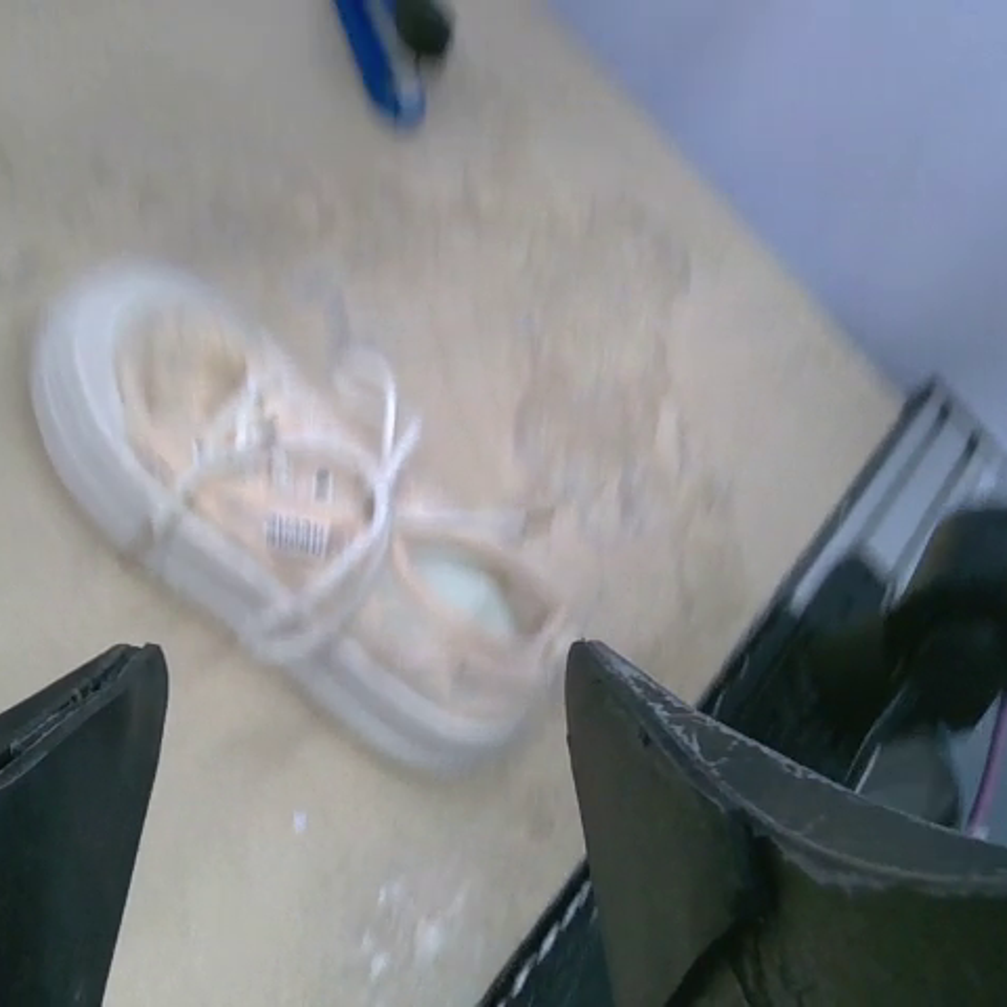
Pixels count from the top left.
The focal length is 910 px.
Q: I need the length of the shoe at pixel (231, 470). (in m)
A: 0.254m.
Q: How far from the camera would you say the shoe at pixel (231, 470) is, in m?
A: 0.329m.
